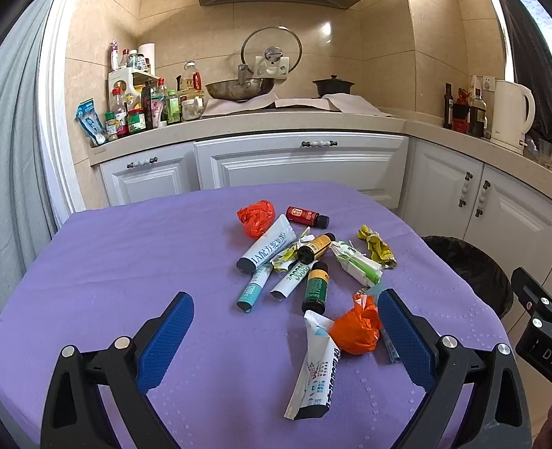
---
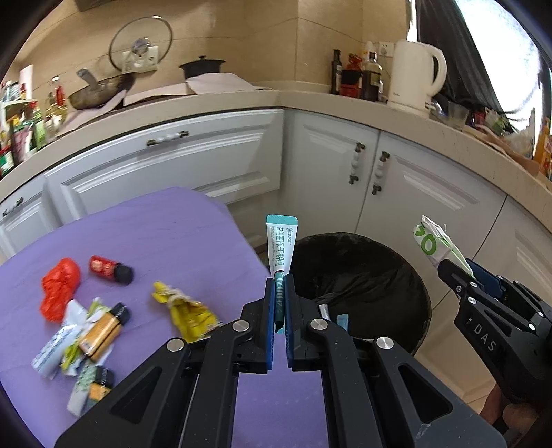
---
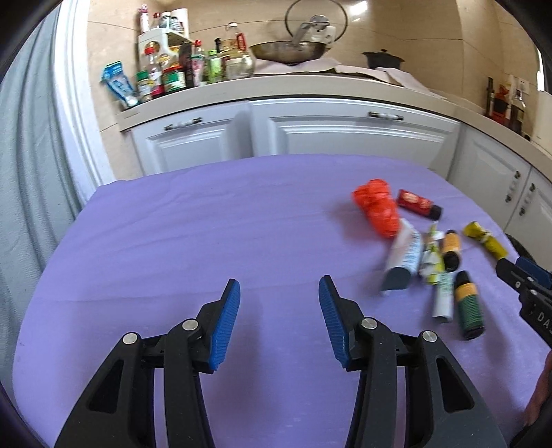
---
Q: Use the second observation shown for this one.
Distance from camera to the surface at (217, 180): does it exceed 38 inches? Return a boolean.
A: False
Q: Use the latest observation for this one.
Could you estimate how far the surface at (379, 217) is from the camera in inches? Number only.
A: 7.9
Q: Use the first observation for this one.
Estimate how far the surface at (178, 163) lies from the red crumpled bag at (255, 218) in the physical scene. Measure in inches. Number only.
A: 20.3
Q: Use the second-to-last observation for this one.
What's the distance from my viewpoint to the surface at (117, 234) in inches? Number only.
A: 10.1
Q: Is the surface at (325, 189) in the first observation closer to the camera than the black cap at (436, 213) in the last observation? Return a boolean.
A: False
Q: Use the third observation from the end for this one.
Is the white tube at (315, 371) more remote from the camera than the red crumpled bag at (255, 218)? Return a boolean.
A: False
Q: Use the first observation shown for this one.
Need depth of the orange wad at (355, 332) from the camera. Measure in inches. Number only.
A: 6.1
